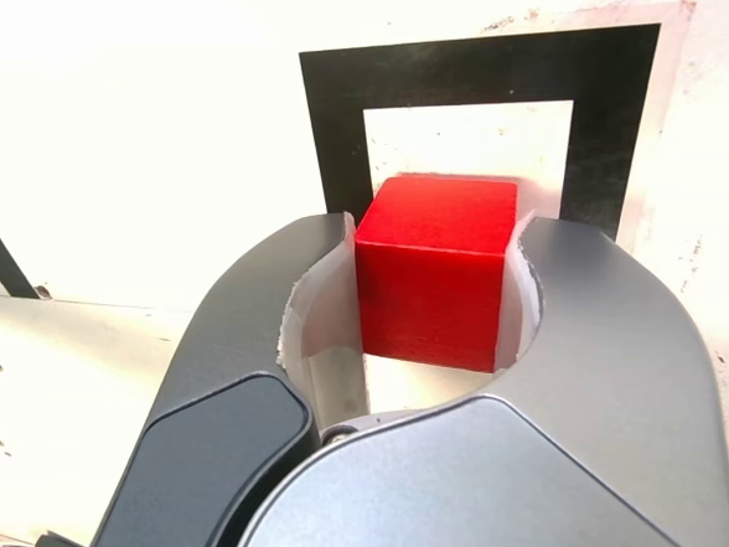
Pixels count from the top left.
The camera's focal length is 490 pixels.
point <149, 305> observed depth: 23.4 centimetres
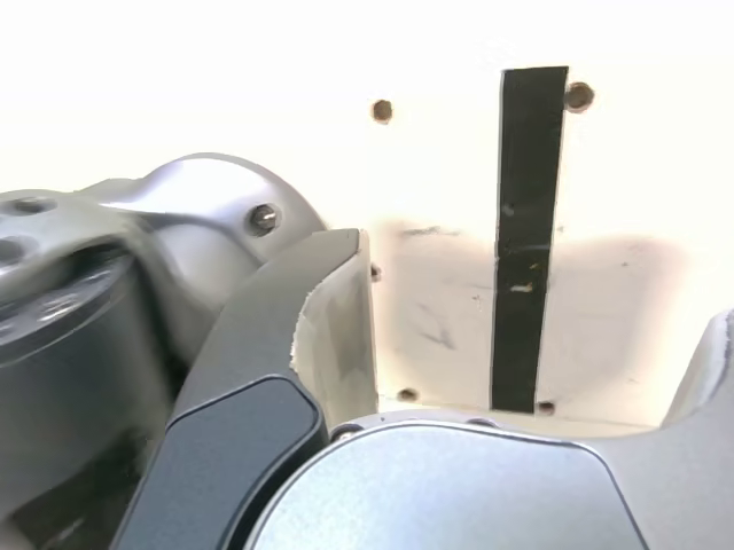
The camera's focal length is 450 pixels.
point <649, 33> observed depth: 13.0 centimetres
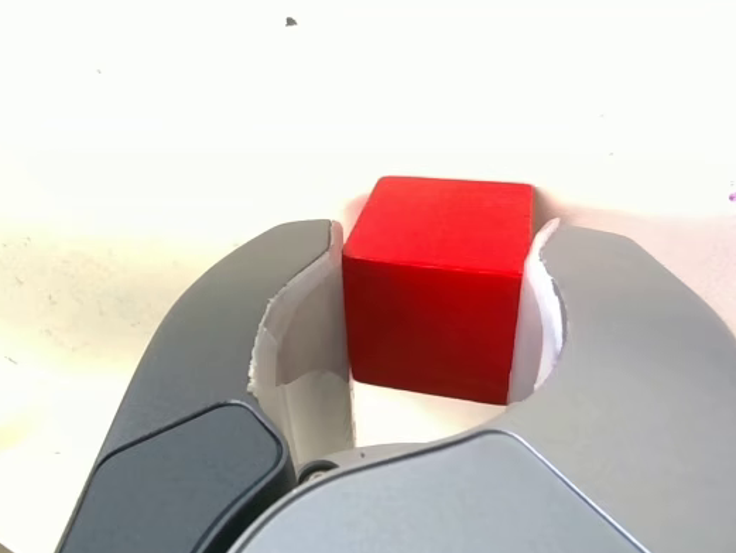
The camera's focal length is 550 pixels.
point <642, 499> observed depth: 5.6 centimetres
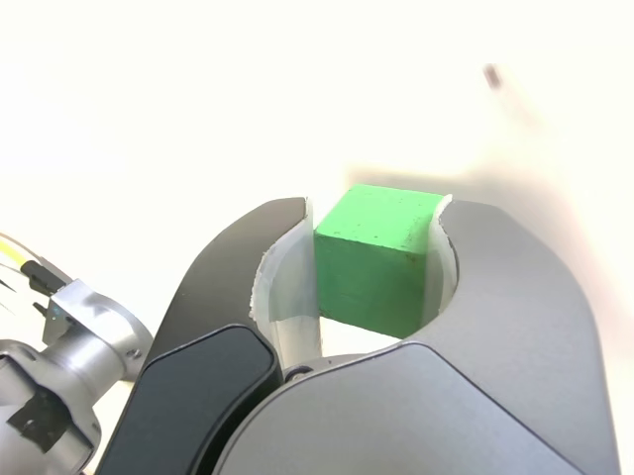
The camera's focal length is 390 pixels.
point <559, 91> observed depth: 14.9 centimetres
